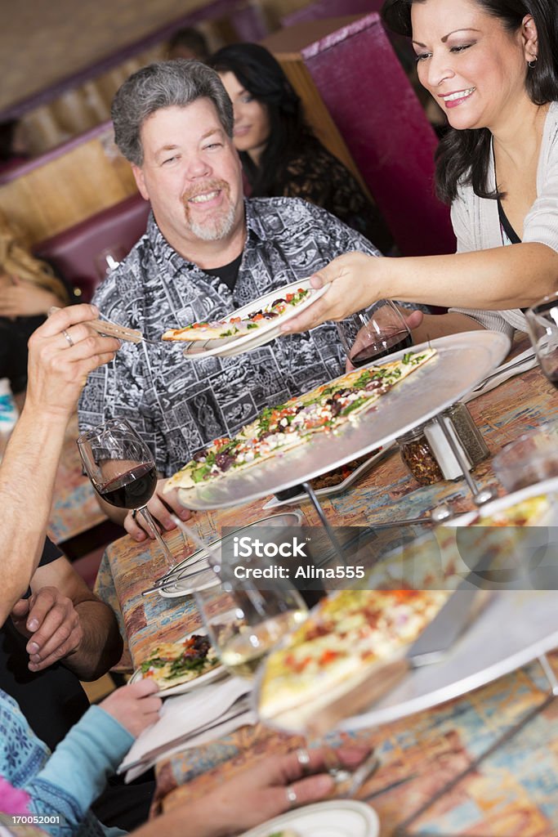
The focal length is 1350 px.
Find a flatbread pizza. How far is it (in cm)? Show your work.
Position in the image: (297, 422)
Edge pixels: (164, 490), (435, 351)
Span in the image = √((435 - 164)² + (490 - 351)²) = 305 px
True span ≈ 34.6 cm
Depth = focal length · true span / span in the image = 1350 · 34.6 / 305 = 153.1 cm
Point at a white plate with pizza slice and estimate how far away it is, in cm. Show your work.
Position in the image: (246, 322)
Edge pixels: (184, 351), (328, 287)
Span in the image = √((328 - 184)² + (351 - 287)²) = 158 px
True span ≈ 19.0 cm
Depth = focal length · true span / span in the image = 1350 · 19.0 / 158 = 162.3 cm
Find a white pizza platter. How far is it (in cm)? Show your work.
Position in the image: (370, 423)
Edge pixels: (197, 509), (508, 341)
Span in the image = √((508 - 197)² + (509 - 341)²) = 353 px
True span ≈ 36.7 cm
Depth = focal length · true span / span in the image = 1350 · 36.7 / 353 = 140.4 cm
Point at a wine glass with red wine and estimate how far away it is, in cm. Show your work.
Position in the image: (121, 471)
Edge pixels: (98, 425), (173, 564)
Span in the image = √((173 - 98)² + (564 - 425)²) = 158 px
True span ≈ 19.2 cm
Depth = focal length · true span / span in the image = 1350 · 19.2 / 158 = 164.1 cm
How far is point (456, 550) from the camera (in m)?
1.145
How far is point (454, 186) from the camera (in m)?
2.126
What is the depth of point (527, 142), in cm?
197.8
